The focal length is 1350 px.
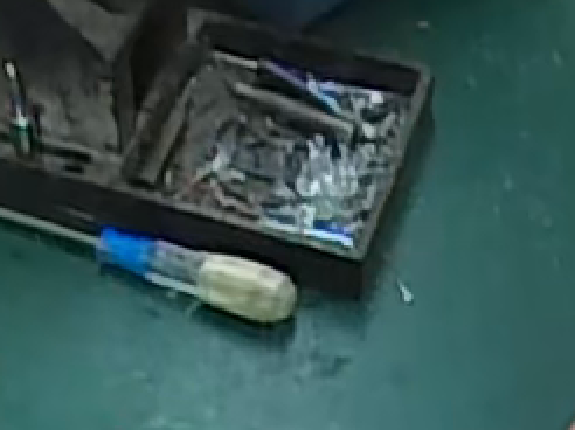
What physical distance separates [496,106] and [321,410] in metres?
0.121

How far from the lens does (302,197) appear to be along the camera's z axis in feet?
1.201

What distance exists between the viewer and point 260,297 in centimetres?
33.6

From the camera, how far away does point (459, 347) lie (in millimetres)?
345

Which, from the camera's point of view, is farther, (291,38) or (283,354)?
(291,38)

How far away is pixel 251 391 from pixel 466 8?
0.158m

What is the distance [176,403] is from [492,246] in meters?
0.098

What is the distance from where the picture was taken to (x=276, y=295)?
1.103 ft

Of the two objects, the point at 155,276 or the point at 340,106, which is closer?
the point at 155,276

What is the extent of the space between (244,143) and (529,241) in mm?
83

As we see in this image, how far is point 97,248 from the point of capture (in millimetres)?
354

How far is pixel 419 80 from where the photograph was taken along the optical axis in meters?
0.379

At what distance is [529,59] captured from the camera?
416 mm

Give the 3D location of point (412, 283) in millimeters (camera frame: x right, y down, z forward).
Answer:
(33, 18, 355)

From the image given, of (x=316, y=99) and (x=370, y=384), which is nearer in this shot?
(x=370, y=384)

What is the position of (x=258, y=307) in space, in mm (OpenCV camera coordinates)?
(-7, 23, 337)

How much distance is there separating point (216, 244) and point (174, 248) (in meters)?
0.011

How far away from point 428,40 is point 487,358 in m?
0.114

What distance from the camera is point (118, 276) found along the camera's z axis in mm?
352

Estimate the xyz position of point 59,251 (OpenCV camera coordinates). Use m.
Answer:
(-0.061, 0.010, 0.359)

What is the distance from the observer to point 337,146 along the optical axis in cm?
37.6
